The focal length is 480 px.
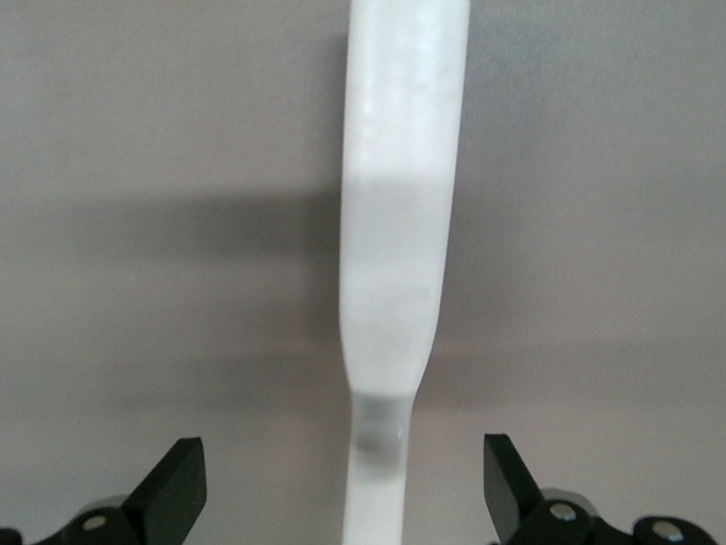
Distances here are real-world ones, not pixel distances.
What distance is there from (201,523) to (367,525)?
129 millimetres

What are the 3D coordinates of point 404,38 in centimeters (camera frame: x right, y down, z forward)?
(1.3, -7.2, 14.5)

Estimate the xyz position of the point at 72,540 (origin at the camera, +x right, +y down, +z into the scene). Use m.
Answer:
(-0.060, 0.056, 0.099)

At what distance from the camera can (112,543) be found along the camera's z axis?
0.10 metres

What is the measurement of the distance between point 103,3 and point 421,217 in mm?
161

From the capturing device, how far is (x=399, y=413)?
18.4cm

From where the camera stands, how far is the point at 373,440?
0.19 metres

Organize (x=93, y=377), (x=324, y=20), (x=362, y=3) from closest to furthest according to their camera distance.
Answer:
(x=362, y=3), (x=324, y=20), (x=93, y=377)

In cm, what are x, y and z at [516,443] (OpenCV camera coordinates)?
(8.1, 9.0, 24.6)

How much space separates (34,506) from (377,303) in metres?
0.26

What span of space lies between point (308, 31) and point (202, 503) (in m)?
0.18

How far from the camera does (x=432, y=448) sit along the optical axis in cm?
25.1

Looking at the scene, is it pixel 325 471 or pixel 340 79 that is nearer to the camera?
pixel 340 79

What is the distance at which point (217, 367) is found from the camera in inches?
9.64

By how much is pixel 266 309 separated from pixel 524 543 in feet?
0.54

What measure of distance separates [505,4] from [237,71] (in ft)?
0.37

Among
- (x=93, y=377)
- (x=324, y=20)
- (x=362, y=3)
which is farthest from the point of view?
(x=93, y=377)

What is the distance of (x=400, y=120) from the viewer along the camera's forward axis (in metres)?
0.15

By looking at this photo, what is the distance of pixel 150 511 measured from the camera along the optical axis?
11.6 cm

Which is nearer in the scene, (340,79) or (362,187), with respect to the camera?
(362,187)

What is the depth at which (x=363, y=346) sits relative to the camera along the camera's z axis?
0.576ft

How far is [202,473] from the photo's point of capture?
0.15m
